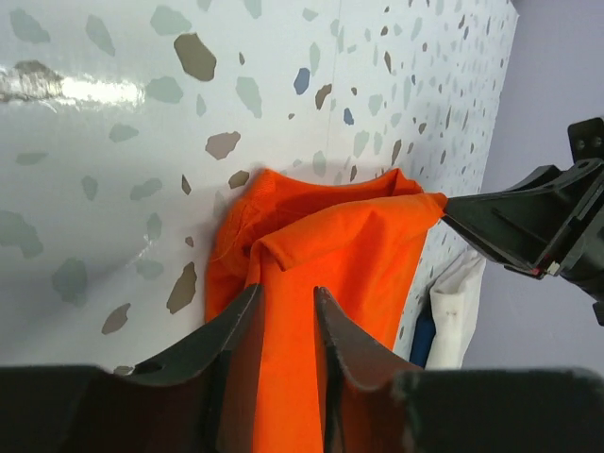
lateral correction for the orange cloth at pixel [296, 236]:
Right: 0.003 m.
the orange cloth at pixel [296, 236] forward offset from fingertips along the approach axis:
0.028 m.
